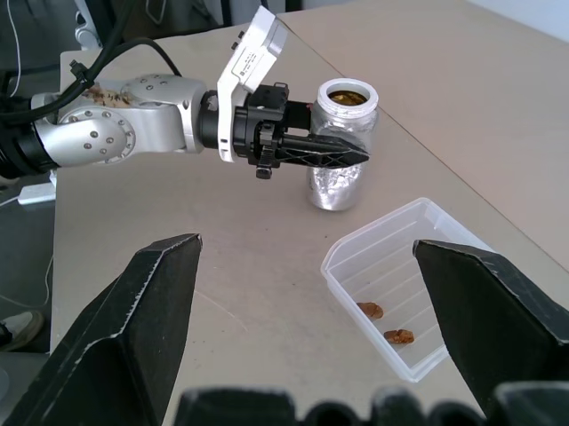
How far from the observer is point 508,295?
0.066 m

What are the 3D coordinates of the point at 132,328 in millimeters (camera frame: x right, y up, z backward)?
(-26, -20, -60)

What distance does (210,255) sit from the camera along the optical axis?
1.009 feet

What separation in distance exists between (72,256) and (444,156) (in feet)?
1.269

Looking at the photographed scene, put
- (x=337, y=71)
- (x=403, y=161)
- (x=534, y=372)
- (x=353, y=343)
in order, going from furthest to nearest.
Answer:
(x=337, y=71) > (x=403, y=161) > (x=353, y=343) > (x=534, y=372)

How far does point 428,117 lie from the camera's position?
0.436 meters

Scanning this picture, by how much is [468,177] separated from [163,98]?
1.000ft

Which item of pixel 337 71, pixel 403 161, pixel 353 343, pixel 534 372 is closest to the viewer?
pixel 534 372

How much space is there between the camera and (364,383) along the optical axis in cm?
23.5

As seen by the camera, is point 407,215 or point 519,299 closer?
point 519,299

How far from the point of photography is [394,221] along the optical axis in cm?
27.9

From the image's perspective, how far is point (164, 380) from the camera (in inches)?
2.87

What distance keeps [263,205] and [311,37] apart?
1.311ft

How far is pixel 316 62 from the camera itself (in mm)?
538

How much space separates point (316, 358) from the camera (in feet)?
0.814

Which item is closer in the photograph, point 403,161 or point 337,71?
point 403,161

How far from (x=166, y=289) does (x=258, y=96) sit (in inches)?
8.66

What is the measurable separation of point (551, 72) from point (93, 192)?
63.3cm

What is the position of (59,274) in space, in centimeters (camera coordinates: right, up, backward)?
(-18.9, -5.3, -29.6)

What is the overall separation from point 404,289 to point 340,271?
5.3 cm

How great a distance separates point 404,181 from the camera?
1.188ft

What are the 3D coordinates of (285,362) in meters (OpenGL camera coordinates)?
(0.003, -0.106, -0.247)

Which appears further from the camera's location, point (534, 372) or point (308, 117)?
point (308, 117)
